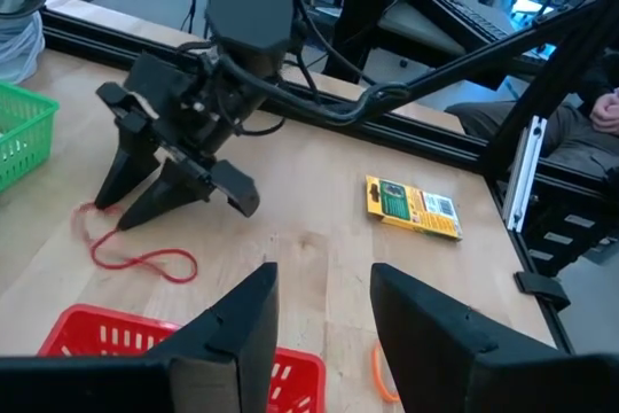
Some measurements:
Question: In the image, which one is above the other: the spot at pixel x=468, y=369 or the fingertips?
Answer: the fingertips

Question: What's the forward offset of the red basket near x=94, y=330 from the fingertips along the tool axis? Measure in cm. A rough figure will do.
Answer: about 8 cm

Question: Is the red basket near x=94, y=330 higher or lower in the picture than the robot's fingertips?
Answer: lower

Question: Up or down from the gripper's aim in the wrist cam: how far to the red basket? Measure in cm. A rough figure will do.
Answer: down: 8 cm

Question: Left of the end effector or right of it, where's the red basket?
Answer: left

